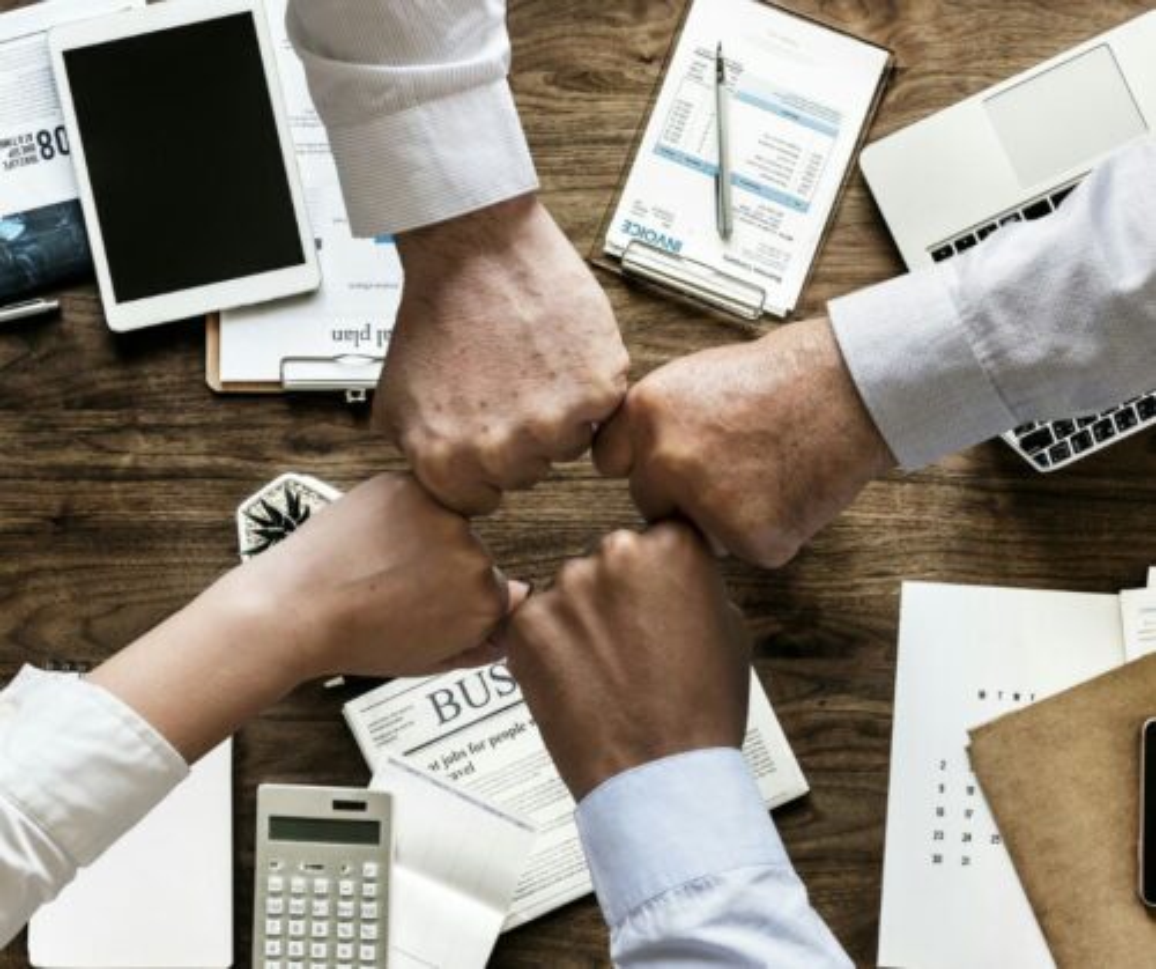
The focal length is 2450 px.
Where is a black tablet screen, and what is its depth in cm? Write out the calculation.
Position in the image: (183, 158)
Edges: (158, 31), (211, 283)
Size in pixels = √((211 - 158)² + (283 - 31)²) = 258 px
Physical size ≈ 15.4 cm
Distance = focal length × physical size / size in pixels = 2450 × 15.4 / 258 = 146.2 cm
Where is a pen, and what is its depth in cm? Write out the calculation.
Position in the image: (724, 151)
Edges: (720, 42), (724, 239)
Size in pixels = √((724 - 720)² + (239 - 42)²) = 197 px
Physical size ≈ 11.7 cm
Distance = focal length × physical size / size in pixels = 2450 × 11.7 / 197 = 145.5 cm
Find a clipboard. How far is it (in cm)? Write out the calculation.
Position in the image: (299, 373)
Edges: (206, 361), (378, 380)
Size in pixels = √((378 - 206)² + (380 - 361)²) = 173 px
Physical size ≈ 10.3 cm
Distance = focal length × physical size / size in pixels = 2450 × 10.3 / 173 = 145.9 cm
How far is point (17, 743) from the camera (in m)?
1.281
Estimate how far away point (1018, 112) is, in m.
1.443
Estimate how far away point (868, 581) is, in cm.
145.3
